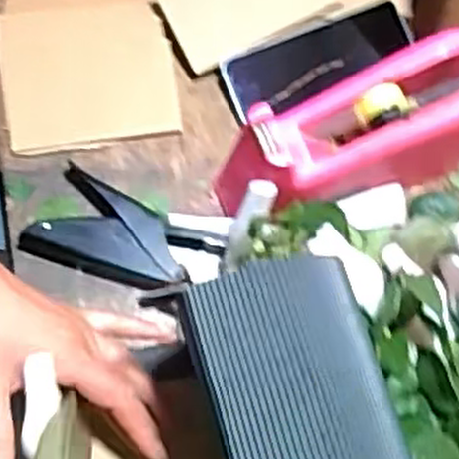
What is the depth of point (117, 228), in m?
0.598
